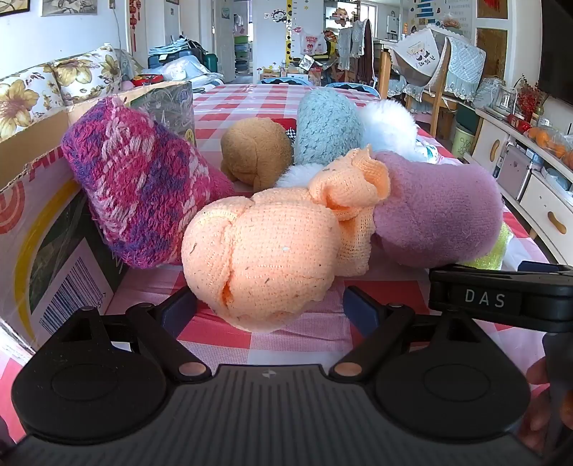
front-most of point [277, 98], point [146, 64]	Point [277, 98]
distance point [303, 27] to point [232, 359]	4.05 m
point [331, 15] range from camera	2.92 m
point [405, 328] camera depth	0.08 m
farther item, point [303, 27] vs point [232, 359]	Point [303, 27]
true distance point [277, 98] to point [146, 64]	1.63 m
